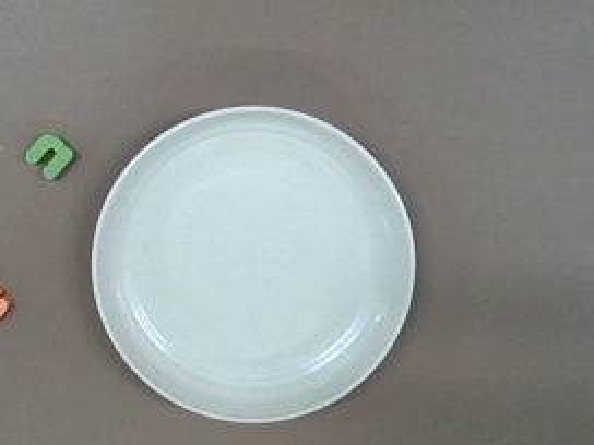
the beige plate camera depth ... 537 millimetres.
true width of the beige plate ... 200 millimetres.
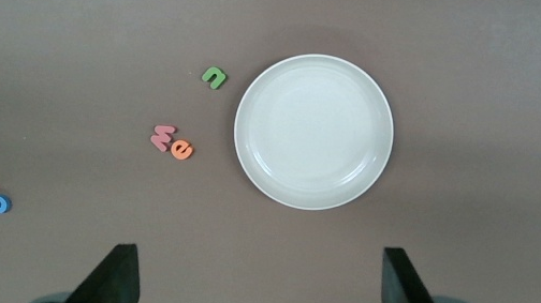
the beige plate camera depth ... 536 millimetres.
